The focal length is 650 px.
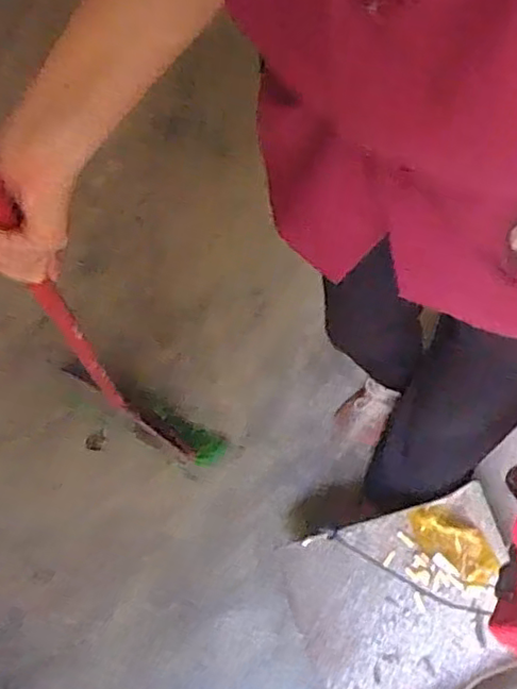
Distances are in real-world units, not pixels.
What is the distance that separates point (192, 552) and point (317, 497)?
0.239m

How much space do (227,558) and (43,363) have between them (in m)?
0.594

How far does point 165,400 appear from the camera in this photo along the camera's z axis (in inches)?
48.47

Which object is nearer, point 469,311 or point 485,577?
point 469,311

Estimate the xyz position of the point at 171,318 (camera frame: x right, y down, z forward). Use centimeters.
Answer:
(-16.4, -4.9, 124.3)

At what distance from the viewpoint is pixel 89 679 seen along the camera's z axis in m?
1.007

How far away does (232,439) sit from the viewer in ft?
3.915

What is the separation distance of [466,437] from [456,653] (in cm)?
31.8

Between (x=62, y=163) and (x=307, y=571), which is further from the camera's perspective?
(x=307, y=571)

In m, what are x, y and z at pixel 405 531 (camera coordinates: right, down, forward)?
(0.229, 0.290, 1.000)

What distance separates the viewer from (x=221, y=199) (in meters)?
1.338

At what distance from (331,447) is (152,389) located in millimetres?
346

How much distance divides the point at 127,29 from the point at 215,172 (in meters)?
0.917

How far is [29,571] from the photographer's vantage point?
42.90 inches

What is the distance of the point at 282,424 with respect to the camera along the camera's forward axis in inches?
47.32

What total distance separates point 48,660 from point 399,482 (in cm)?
65.1

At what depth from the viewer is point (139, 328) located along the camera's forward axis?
1.187m

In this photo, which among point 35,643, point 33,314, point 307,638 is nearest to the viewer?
point 307,638

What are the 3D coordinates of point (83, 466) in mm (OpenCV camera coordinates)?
(-311, 217, 1156)

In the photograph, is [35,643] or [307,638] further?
[35,643]

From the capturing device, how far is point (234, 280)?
1.343 m

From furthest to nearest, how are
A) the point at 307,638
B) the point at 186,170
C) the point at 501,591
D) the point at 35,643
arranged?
1. the point at 186,170
2. the point at 35,643
3. the point at 307,638
4. the point at 501,591

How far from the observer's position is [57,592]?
110.5 centimetres
